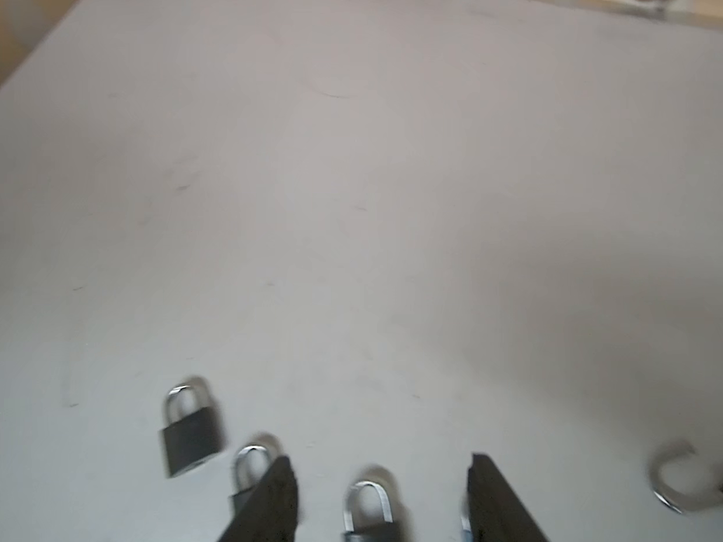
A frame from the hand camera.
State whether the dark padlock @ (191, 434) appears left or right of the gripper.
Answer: Left.
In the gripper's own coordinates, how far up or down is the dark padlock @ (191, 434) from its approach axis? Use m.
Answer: Down: 0.120 metres.
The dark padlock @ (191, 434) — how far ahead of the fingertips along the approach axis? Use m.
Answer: 0.113 metres.
